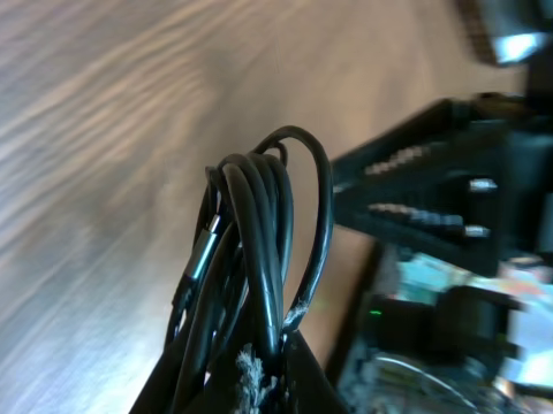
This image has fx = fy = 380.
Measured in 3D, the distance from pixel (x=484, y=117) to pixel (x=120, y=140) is 212 mm.
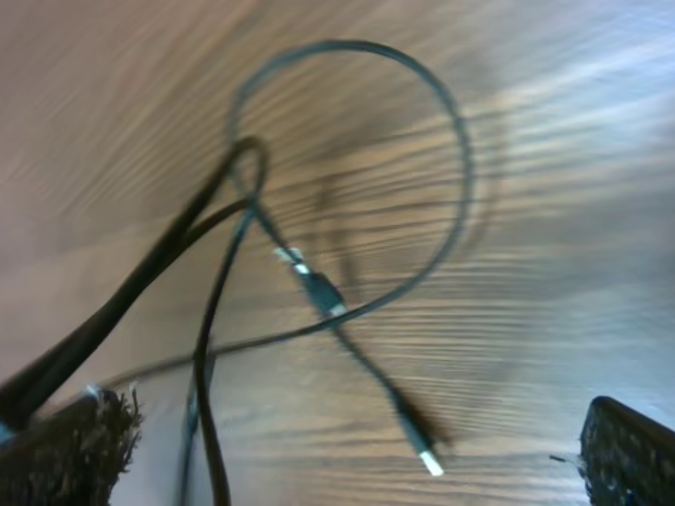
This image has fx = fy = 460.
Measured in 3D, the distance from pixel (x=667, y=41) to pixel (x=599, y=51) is 21 mm.
